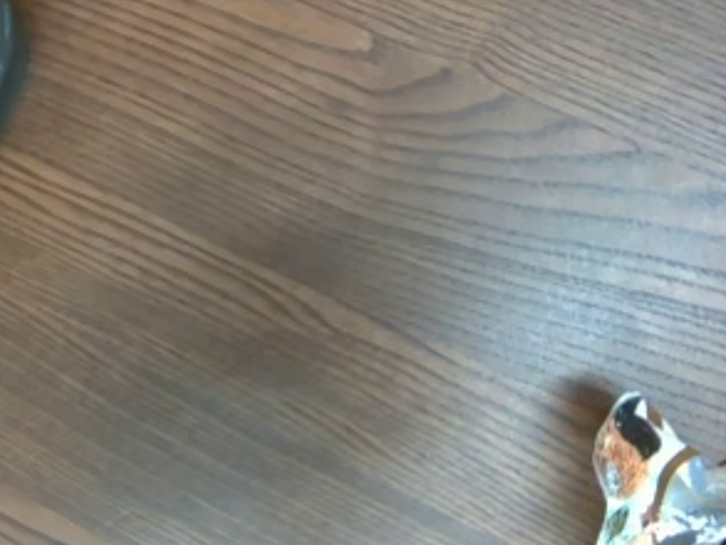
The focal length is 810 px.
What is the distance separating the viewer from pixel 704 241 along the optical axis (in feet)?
1.257

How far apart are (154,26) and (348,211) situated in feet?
0.441

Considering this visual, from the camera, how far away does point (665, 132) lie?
384 mm

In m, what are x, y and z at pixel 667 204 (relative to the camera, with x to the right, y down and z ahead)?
(0.137, -0.031, 0.384)

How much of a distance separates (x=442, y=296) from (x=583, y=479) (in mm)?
107

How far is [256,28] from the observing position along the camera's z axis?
15.48 inches

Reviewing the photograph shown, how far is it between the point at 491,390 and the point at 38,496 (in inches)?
9.28

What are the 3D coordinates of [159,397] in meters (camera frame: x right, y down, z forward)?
(-0.102, 0.063, 0.394)

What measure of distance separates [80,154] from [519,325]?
9.11 inches

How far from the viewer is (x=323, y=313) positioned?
1.282 ft

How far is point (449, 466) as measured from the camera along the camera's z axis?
38.8 centimetres

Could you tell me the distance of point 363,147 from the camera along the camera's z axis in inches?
15.37

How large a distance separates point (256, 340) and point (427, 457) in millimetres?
99

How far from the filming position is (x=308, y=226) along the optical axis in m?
0.391

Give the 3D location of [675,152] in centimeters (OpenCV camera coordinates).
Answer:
(14.0, -5.4, 38.4)

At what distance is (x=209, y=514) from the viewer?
1.289ft

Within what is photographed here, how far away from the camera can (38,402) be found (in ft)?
1.303

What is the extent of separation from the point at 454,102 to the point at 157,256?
0.162m
